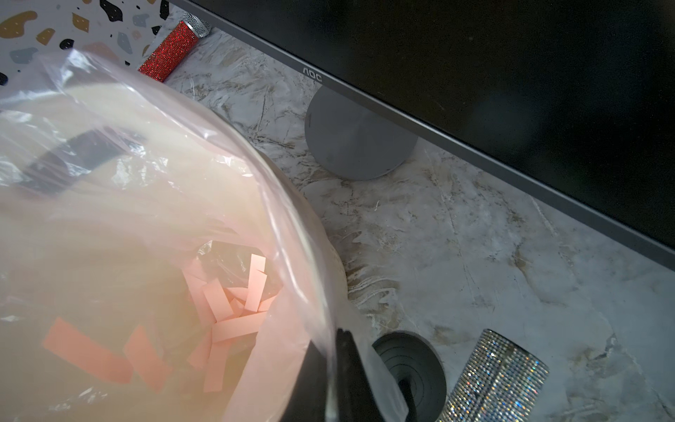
Tell me the gap between the fingertips and the sticky note at <64, 341>.
Answer:
9.5 in
So if I just push forward from here, do I pass within 0.7 in of the black round stand at <357, 144>? True or false?
Answer:
False
From the tips of the fingers, how far forward along the approach axis is the strip at <212, 289>?
Answer:
6.4 in
What left-right shift would put the TCP in line with the strip at <212, 289>?
Answer:
Left: 6.1 in
